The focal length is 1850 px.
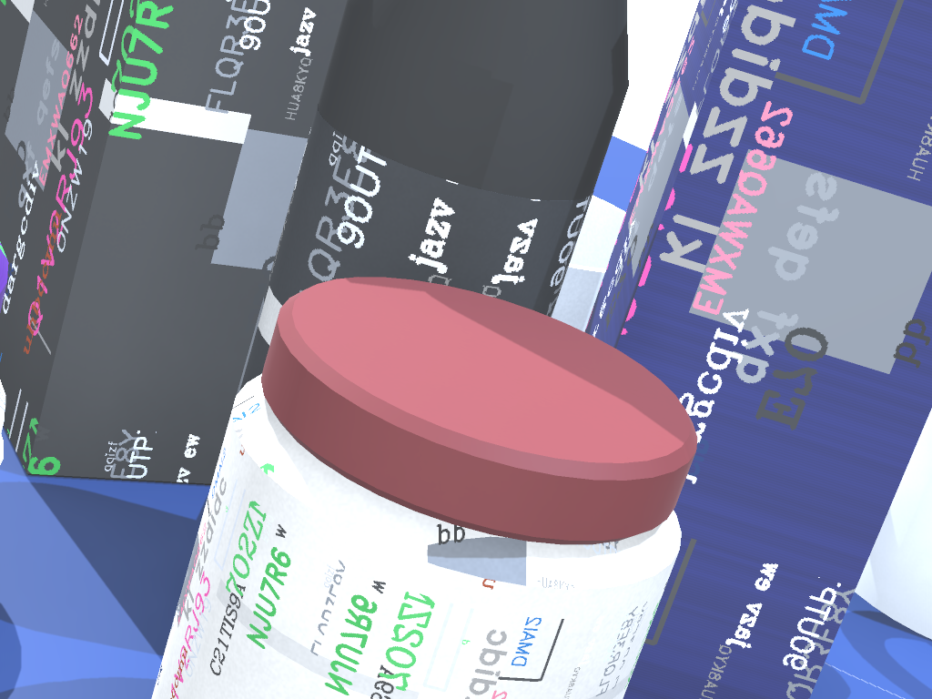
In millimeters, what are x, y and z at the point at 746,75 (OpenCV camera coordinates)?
(56, -54, 366)

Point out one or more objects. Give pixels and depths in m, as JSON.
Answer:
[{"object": "jar", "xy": [431, 508], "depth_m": 0.286}]

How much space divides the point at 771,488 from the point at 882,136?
79 mm

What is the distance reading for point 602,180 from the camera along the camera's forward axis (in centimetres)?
89.6

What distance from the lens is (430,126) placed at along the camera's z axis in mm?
354

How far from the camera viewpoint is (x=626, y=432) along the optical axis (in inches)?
12.04

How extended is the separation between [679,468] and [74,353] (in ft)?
0.60

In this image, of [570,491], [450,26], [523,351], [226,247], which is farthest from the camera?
[226,247]

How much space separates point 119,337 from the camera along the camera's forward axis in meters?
0.44

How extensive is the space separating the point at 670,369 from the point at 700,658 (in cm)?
6.9

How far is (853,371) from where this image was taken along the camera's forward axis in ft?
1.26

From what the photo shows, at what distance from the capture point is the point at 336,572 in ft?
0.95

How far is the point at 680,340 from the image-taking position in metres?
0.39

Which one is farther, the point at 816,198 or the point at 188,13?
the point at 188,13

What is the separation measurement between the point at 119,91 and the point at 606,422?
0.16 meters

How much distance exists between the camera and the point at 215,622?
0.31 metres

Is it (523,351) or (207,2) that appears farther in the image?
(207,2)

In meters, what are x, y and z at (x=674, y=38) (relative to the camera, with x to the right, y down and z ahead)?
(0.399, -0.593, 3.524)
